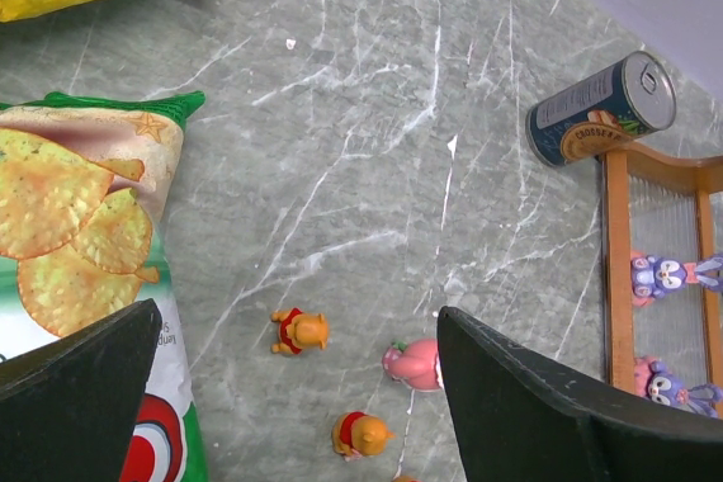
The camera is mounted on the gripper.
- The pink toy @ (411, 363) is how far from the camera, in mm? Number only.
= 355
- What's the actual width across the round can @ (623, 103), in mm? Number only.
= 67
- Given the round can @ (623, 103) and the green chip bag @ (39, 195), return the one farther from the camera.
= round can
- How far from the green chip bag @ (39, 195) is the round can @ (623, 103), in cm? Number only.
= 45.3
